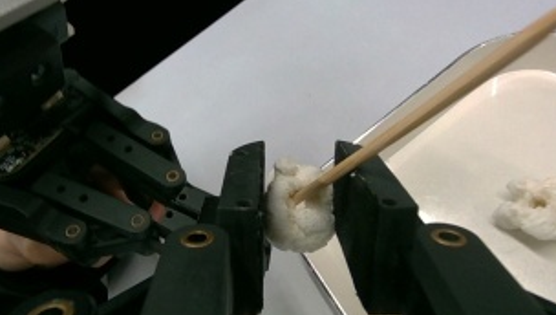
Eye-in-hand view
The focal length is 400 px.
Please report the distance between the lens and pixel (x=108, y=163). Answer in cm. About 16.3 cm from the camera.
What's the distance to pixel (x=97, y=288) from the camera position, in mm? The depth is 245 mm.
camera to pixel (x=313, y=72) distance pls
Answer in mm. It's roughly 296 mm from the lens.
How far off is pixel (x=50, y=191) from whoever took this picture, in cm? Pixel (x=50, y=191) sits about 14.5 cm away.
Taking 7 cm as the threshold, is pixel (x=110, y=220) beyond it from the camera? yes
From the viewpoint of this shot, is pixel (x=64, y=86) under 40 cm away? yes
